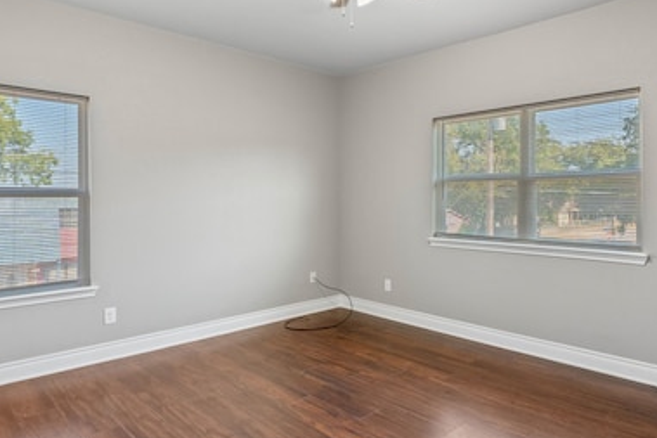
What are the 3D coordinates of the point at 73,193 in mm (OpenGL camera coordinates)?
(-1816, 201, -3743)

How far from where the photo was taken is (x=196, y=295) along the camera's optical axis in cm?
436

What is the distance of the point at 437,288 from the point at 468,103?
1.70 meters

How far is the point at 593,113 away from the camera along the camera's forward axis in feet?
10.7

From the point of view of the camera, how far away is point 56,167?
3.67m

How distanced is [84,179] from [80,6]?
1.24 m

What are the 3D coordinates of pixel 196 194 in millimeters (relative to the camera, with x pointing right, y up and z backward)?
(-1110, 222, -4331)

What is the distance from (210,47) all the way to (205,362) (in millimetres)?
2643

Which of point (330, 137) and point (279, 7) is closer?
point (279, 7)

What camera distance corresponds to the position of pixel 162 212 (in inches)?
163

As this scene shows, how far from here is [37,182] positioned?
359cm

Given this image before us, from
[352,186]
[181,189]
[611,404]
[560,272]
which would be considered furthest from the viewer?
[352,186]

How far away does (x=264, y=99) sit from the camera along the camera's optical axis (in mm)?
4724

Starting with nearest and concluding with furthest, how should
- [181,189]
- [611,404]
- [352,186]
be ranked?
[611,404]
[181,189]
[352,186]

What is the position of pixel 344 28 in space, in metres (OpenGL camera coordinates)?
(0.14, 1.56, -3.86)

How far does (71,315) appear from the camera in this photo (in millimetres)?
3764

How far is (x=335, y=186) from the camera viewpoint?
5.37 metres

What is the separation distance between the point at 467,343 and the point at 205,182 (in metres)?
2.65

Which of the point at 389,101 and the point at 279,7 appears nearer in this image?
the point at 279,7

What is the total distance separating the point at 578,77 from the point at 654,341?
6.27ft

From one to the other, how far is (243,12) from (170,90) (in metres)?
0.97

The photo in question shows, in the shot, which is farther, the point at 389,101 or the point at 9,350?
the point at 389,101

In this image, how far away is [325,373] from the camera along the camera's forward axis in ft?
11.4
